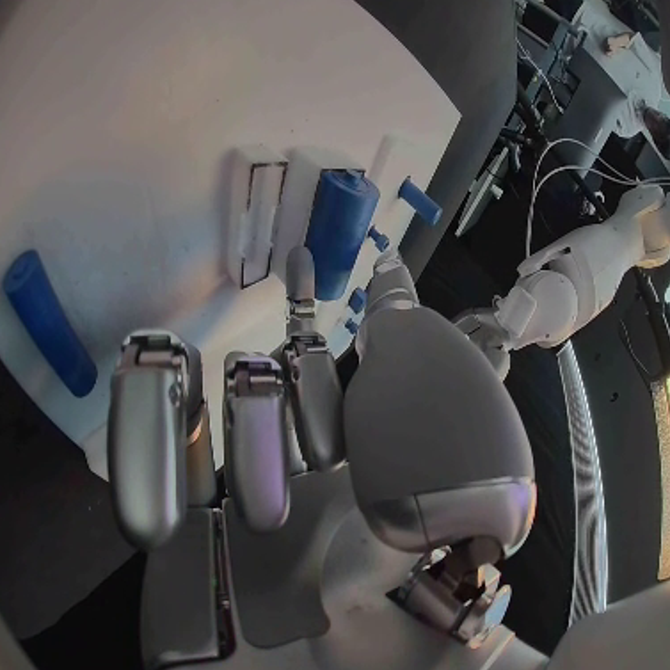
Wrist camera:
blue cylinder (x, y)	(342, 230)
